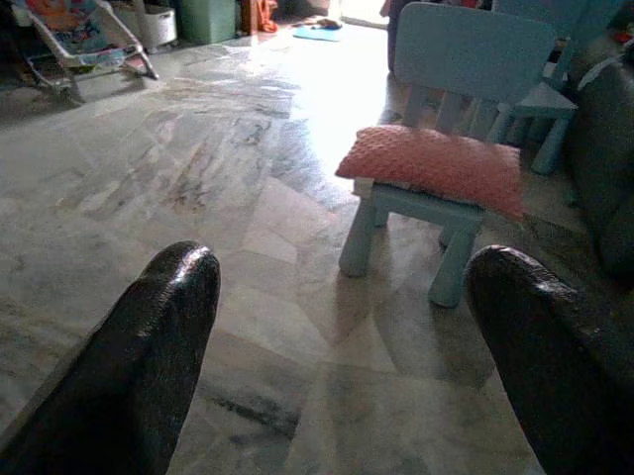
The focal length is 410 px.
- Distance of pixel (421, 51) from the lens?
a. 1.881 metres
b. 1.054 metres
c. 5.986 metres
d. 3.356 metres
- b
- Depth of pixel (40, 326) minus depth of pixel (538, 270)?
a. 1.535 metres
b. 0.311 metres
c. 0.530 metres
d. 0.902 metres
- d
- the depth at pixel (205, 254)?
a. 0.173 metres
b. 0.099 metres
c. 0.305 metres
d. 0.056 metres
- b
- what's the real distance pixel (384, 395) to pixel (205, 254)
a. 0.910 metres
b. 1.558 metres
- a
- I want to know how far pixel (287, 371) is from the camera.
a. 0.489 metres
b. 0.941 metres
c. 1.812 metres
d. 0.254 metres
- b
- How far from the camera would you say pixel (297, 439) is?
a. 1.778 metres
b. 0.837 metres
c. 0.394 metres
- b
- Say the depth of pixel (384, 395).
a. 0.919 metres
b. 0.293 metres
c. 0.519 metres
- a
